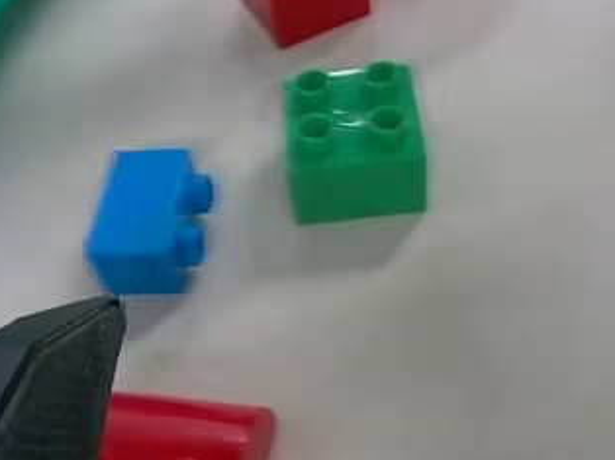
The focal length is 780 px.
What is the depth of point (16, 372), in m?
0.074
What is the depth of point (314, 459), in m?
0.144
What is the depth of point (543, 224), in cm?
16.8
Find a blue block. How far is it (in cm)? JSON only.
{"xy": [143, 247], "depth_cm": 16.8}
